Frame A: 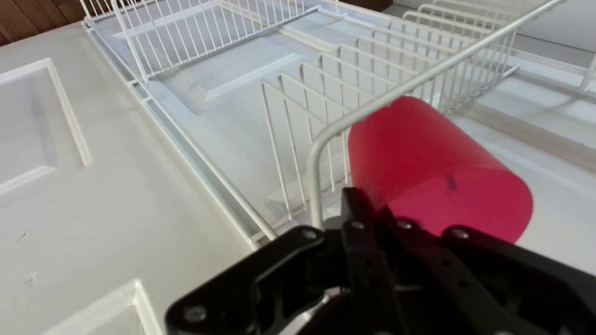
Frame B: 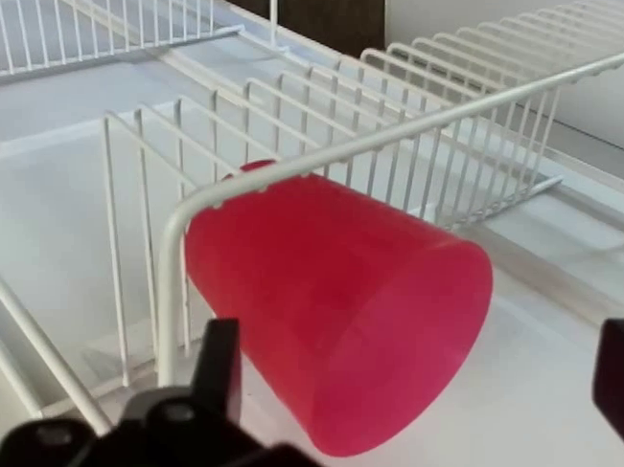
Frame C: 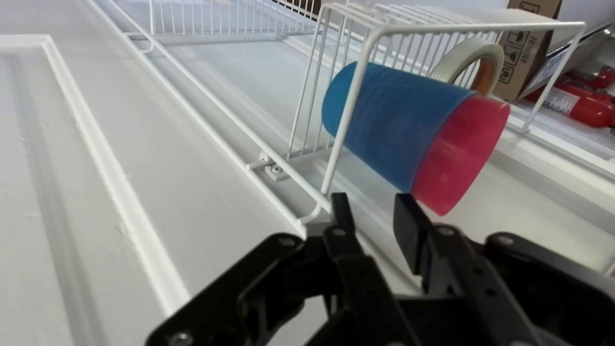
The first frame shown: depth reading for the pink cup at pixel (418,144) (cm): 15.6
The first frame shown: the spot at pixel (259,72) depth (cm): 43.6
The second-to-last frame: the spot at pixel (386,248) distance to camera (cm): 20.1
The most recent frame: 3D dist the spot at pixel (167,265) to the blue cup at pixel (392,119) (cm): 15.0
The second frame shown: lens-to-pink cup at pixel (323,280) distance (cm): 19.9
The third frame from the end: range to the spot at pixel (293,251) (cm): 10.9
